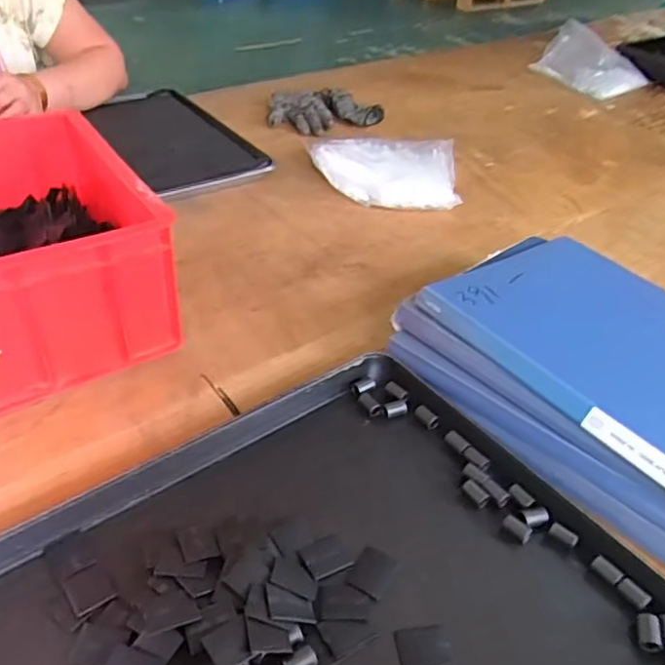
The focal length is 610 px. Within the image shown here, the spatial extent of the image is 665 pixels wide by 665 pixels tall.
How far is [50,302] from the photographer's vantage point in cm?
50.3

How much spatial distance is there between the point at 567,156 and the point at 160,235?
751mm

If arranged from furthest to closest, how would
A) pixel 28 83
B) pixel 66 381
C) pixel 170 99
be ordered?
pixel 170 99 → pixel 28 83 → pixel 66 381

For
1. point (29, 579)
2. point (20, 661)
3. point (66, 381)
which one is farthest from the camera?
point (66, 381)

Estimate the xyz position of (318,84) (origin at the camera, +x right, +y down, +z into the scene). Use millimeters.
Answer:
(-30, -527, 1298)

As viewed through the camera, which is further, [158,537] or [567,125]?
[567,125]

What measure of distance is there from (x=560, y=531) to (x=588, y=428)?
8.2 centimetres

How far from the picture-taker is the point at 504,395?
0.53 meters

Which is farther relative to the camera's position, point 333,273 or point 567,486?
point 333,273

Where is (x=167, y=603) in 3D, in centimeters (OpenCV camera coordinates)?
(-10.6, 17.3, 39.4)

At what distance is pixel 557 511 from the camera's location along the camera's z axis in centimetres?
46.6

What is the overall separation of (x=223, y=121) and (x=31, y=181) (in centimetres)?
41.5

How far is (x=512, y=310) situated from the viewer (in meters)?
0.68

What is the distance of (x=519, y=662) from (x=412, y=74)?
1.20 metres

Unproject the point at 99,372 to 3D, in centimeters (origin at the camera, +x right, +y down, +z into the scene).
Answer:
(-21.5, 3.7, 56.8)

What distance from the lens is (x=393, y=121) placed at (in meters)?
1.09

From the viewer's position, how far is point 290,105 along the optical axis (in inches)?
42.76

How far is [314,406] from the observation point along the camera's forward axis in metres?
0.55

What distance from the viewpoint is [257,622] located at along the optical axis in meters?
0.38

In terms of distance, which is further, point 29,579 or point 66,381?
point 66,381

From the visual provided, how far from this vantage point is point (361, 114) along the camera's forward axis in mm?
1086

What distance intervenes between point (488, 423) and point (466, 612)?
172 mm

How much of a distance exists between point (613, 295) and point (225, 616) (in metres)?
0.49
